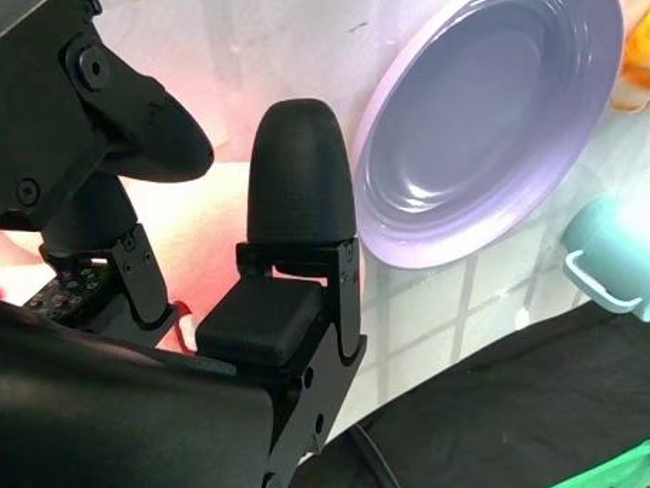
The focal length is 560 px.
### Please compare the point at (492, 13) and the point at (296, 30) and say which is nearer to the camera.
The point at (296, 30).

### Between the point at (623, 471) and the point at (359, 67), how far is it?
About 0.936 m.

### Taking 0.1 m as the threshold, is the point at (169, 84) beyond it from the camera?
Yes.

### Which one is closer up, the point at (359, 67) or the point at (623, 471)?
The point at (359, 67).

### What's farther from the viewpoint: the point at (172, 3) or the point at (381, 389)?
The point at (381, 389).

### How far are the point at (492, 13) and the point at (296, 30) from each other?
About 0.118 m.

